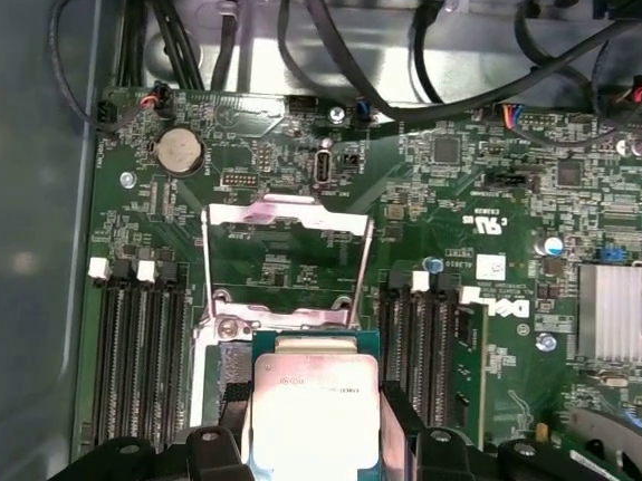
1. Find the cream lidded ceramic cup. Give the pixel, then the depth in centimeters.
I can't answer that: there isn't a cream lidded ceramic cup in the photo.
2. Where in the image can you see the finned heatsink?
column 615, row 307
